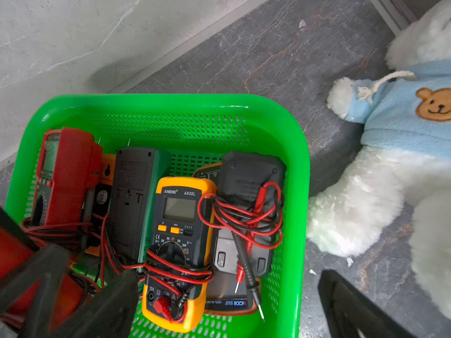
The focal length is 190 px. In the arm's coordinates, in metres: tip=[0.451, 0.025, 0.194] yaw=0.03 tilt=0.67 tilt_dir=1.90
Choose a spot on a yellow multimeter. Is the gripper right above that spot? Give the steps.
Yellow multimeter: pixel (179, 234)
Spot straight below the gripper: (254, 244)
Gap right in the picture ≈ -0.077 m
Gap up in the picture ≈ 0.004 m
Picture right, in the arm's axes = (cos(yaw), sin(yaw)) = (cos(0.03), sin(0.03)) = (1.000, 0.030)
Picture up, in the arm's axes = (-sin(yaw), cos(yaw)) = (-0.030, 1.000)
Move = gap right × picture right + gap up × picture up = -0.077 × (1.000, 0.030) + 0.004 × (-0.030, 1.000) = (-0.077, 0.002) m
Target = tip + move = (0.451, 0.025) + (-0.077, 0.002) = (0.374, 0.027) m
Distance to move = √((-0.077)² + 0.002²) = 0.077 m
Lined up (within 0.02 m)? 0.077 ≥ 0.02, so no
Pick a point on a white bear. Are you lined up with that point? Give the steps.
White bear: pixel (440, 146)
Spot straight below the gripper: (254, 244)
Gap right in the picture ≈ 0.165 m
Gap up in the picture ≈ 0.082 m
Picture right, in the arm's axes = (cos(yaw), sin(yaw)) = (cos(0.03), sin(0.03)) = (1.000, 0.030)
Picture up, in the arm's axes = (-sin(yaw), cos(yaw)) = (-0.030, 1.000)
Move = gap right × picture right + gap up × picture up = 0.165 × (1.000, 0.030) + 0.082 × (-0.030, 1.000) = (0.163, 0.087) m
Target = tip + move = (0.451, 0.025) + (0.163, 0.087) = (0.614, 0.112) m
Distance to move = √(0.163² + 0.087²) = 0.185 m
Lined up (within 0.02 m)? 0.185 ≥ 0.02, so no
